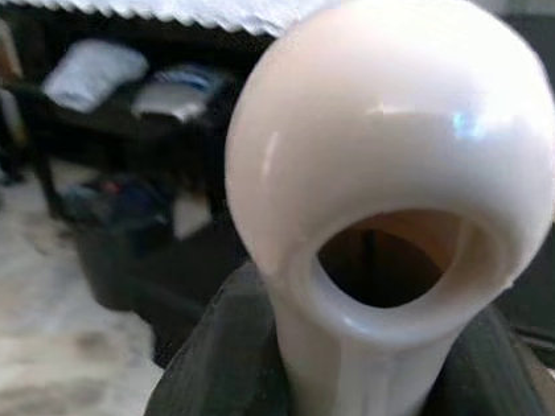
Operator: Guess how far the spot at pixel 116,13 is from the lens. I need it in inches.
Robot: I'd say 49.1 inches.
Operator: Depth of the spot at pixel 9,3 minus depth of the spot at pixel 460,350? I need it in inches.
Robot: The spot at pixel 9,3 is farther by 50.7 inches.
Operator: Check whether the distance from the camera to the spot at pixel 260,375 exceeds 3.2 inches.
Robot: No.
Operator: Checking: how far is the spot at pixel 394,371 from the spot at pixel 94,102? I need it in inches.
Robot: Approximately 51.5 inches.
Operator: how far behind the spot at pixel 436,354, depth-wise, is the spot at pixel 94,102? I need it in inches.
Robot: 47.6 inches more distance.
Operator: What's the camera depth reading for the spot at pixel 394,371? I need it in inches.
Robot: The spot at pixel 394,371 sits about 2.3 inches away.
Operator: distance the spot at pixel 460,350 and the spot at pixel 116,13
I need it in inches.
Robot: Just about 52.0 inches.
